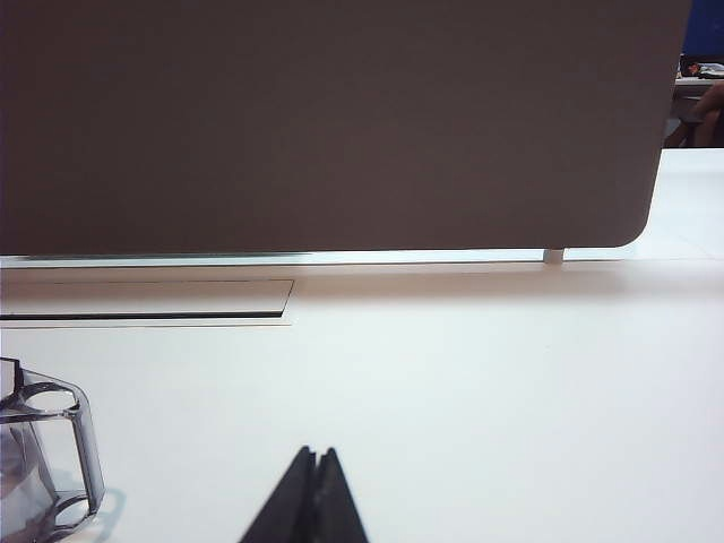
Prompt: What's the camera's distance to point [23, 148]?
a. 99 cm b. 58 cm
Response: b

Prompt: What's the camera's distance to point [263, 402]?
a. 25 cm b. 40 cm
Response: b

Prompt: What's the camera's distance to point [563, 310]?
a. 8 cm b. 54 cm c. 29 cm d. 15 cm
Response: b

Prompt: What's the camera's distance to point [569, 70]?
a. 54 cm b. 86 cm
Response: a

